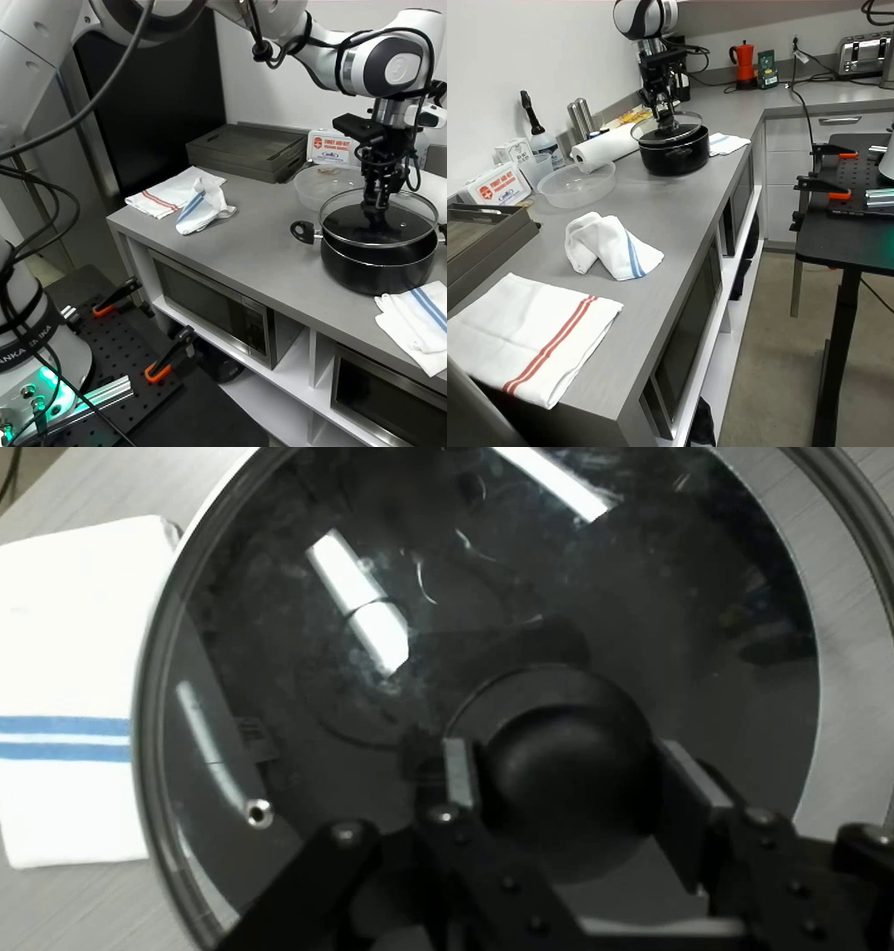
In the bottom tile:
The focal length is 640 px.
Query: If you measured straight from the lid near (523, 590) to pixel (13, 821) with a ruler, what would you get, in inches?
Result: approx. 13.1 inches
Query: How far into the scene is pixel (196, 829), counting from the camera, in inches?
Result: approx. 8.5 inches
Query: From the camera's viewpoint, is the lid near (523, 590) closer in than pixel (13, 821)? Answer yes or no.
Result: yes
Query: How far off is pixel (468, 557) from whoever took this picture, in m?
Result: approx. 0.207 meters
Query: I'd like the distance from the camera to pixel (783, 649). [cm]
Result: approx. 21.1 centimeters
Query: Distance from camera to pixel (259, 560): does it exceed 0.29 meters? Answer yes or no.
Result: no
